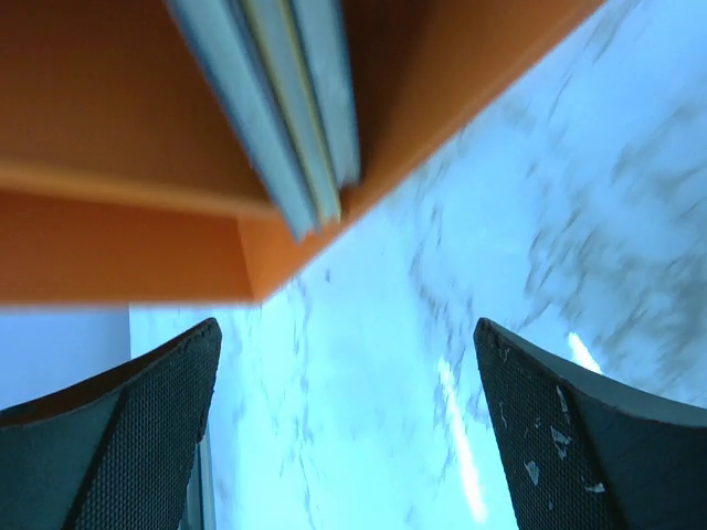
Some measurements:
Camera distance of the spot at (x=170, y=309)? Close to 59 cm.
Okay, how far behind the spot at (x=103, y=416) does the spot at (x=265, y=384) sit? Roughly 32 cm.
Now find how far the spot at (x=528, y=444) is from the spot at (x=366, y=147). Looks like 23 cm.
What's the camera depth reading for the spot at (x=650, y=234)? Roughly 17 cm.
